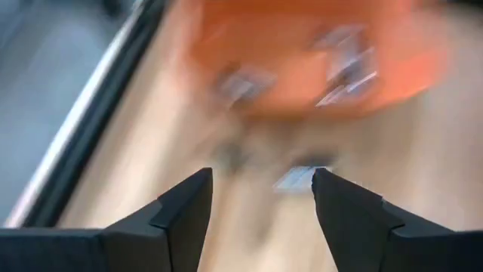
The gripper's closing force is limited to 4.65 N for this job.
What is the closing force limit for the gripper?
4.65 N
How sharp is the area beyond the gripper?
Very blurry
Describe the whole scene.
Two dark gripper fingers reach in from the bottom of the view over a light wood-coloured surface. Ahead of them is an orange container or tray with some grey and whitish items in it, and a few more small grey, dark and whitish items lie on the surface nearby. A dark edge with a pale strip runs along the left side, with a grey area beyond it.
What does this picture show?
It shows a blurry view past two dark gripper fingers towards an orange container and some small greyish items on a light wood-coloured surface.
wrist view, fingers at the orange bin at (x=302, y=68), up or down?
up
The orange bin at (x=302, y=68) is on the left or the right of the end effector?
right
